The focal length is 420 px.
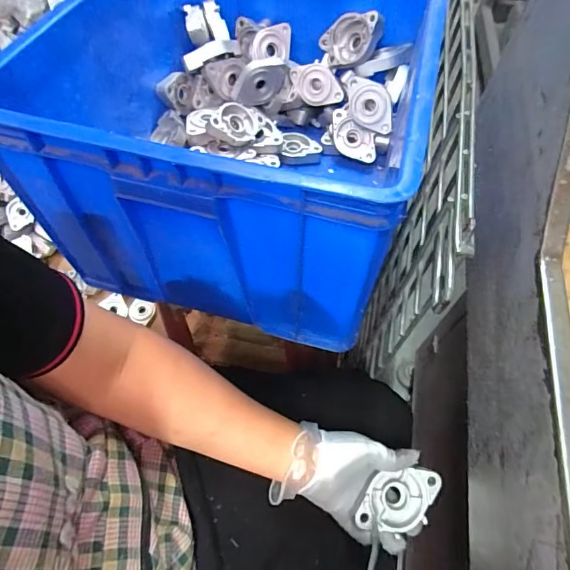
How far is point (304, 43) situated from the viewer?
76.9 cm

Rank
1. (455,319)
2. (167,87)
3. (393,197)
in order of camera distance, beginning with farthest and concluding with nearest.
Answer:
(455,319) > (167,87) > (393,197)

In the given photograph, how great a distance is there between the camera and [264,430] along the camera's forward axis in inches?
16.44

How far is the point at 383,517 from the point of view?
0.465m

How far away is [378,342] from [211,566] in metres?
0.317

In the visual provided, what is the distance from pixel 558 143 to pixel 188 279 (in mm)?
405

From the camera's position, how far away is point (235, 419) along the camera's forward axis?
0.410 m

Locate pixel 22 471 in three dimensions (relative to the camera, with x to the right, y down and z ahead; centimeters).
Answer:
(-13.6, 9.6, 22.3)

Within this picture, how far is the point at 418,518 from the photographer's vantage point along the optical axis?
464mm

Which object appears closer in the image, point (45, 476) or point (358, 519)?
point (45, 476)

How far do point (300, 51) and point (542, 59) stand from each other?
511 millimetres

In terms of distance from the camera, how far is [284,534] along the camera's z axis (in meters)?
0.461

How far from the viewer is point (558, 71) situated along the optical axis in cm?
35.1

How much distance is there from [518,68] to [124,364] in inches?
19.51

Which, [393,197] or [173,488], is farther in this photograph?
[173,488]

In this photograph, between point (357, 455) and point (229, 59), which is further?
point (229, 59)

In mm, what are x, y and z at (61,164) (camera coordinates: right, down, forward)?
(-205, -110, 385)

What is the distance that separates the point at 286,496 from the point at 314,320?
0.629 feet

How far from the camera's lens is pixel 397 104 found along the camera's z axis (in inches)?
26.98

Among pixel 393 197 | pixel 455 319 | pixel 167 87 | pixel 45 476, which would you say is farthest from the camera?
pixel 455 319

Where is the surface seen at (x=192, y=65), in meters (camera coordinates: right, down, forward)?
(-0.148, -0.351, 0.667)

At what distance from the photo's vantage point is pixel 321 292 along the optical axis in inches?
17.71

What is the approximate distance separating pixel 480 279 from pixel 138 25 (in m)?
0.591
